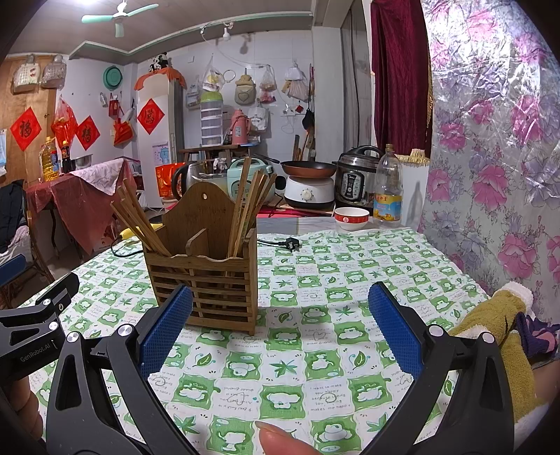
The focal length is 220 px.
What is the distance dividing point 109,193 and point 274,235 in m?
1.594

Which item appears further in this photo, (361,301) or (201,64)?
(201,64)

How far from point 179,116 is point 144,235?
8.511 ft

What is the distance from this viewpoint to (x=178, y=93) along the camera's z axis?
6.695 feet

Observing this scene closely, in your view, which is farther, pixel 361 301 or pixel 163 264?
pixel 361 301

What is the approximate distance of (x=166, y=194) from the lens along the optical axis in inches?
76.26

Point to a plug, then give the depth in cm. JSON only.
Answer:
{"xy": [291, 243], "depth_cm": 53.5}

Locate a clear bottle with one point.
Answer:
[387, 186]

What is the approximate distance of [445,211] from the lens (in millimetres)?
509

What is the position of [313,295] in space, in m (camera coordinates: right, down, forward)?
(0.055, 0.120, 0.351)

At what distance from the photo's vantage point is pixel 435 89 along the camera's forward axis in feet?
1.403

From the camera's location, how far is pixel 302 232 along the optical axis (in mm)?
672

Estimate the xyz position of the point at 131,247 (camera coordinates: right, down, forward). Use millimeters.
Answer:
(-452, 70, 540)

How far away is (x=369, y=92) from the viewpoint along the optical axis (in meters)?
1.881

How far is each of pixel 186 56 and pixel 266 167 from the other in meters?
2.460

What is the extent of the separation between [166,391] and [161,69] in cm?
281.6

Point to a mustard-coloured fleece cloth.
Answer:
[504,336]

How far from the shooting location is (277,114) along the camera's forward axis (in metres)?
2.212

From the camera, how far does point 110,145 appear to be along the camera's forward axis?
2072mm
